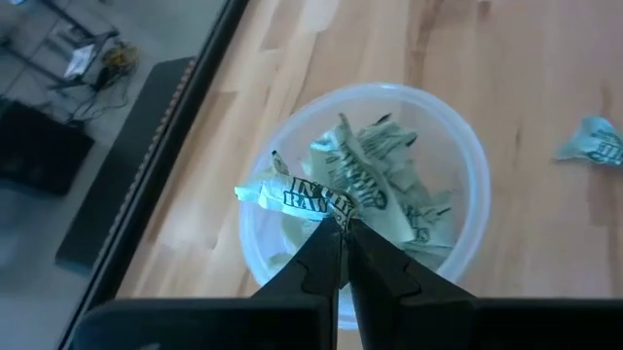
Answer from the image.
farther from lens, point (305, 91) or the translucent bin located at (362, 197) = Point (305, 91)
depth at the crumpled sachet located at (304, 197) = 11.0cm
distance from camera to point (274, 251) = 14.4cm
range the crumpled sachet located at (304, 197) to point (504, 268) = 12.6cm
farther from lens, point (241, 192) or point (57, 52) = Point (57, 52)
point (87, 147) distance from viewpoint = 217.7cm
